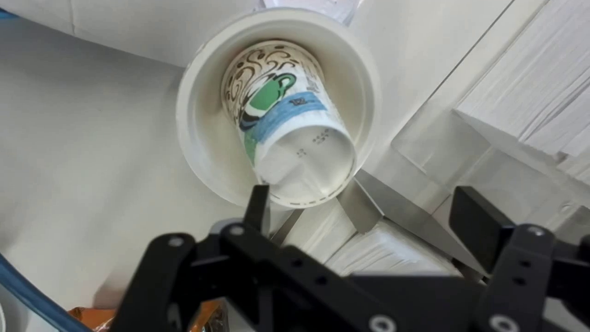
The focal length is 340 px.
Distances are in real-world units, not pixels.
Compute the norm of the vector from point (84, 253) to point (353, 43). About 30.8 centimeters
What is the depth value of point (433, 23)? About 29.9 centimeters
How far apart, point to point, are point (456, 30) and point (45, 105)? About 34.8 centimeters
